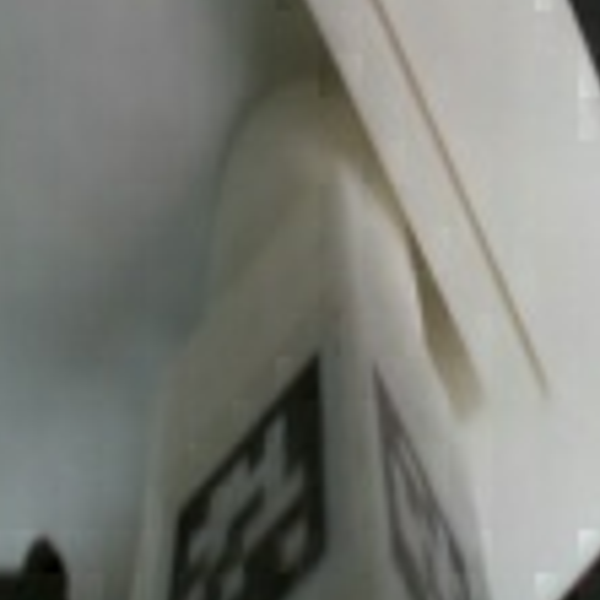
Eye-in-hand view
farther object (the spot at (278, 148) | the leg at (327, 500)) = spot at (278, 148)
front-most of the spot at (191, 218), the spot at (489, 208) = spot at (489, 208)
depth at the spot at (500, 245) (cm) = 12
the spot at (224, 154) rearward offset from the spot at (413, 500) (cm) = 6
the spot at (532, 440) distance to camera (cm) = 13
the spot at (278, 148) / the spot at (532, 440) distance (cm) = 5
